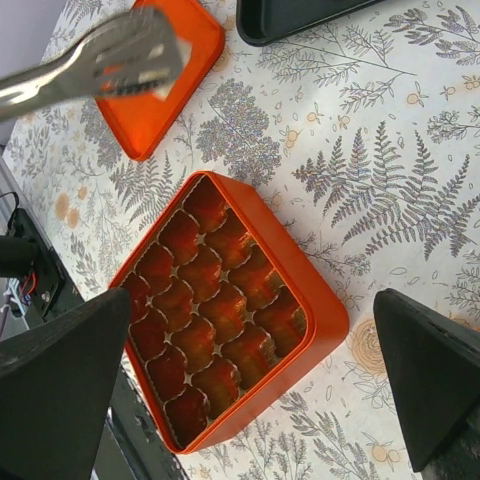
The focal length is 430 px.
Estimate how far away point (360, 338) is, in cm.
33.5
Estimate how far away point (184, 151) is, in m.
0.485
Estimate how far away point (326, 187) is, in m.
0.369
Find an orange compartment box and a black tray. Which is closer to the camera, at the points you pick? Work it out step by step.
Orange compartment box: pixel (239, 324), depth ~ 35.9 cm
Black tray: pixel (269, 19), depth ~ 42.9 cm
Comparison: 35.9 < 42.9
Closer to the camera: orange compartment box
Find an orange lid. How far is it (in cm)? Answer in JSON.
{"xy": [139, 115], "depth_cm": 54.1}
